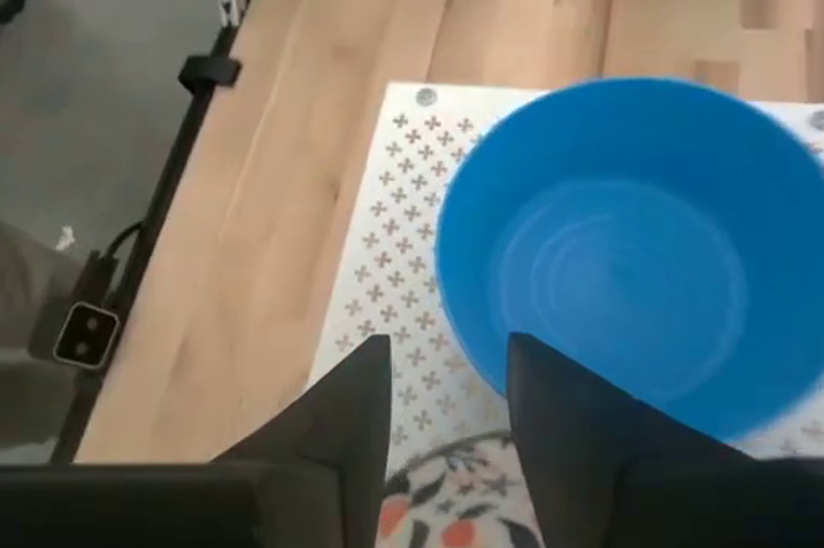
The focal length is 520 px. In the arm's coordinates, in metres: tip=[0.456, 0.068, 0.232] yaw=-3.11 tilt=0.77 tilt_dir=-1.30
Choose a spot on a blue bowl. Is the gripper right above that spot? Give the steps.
Blue bowl: pixel (649, 239)
Where the gripper would land: (488, 413)
Offset right in the picture ≈ 0.065 m
Offset up in the picture ≈ 0.060 m
Picture right, in the arm's axes = (cos(yaw), sin(yaw)) = (cos(-3.11), sin(-3.11)) = (-1.000, -0.032)
Picture up, in the arm's axes = (-sin(yaw), cos(yaw)) = (0.032, -1.000)
Move = offset right × picture right + offset up × picture up = 0.065 × (-1.000, -0.032) + 0.060 × (0.032, -1.000) = (-0.063, -0.062) m
Target = tip + move = (0.456, 0.068) + (-0.063, -0.062) = (0.393, 0.006) m
Length of the move = √((-0.063)² + (-0.062)²) = 0.088 m
Lined up (within 0.02 m)? 0.088 ≥ 0.02, so no
